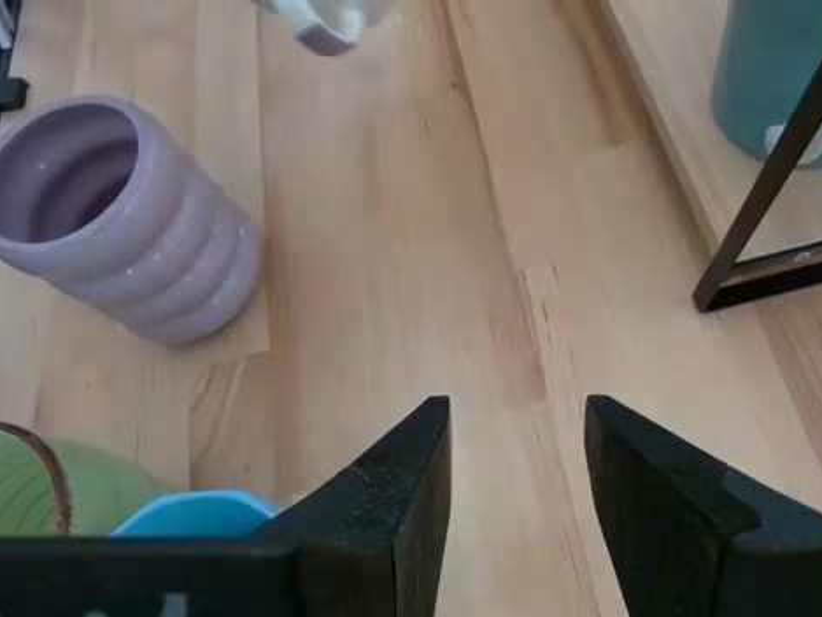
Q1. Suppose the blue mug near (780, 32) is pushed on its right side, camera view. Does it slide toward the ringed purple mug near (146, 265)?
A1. Yes

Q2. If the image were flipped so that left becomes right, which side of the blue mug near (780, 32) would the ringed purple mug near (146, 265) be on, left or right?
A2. Right

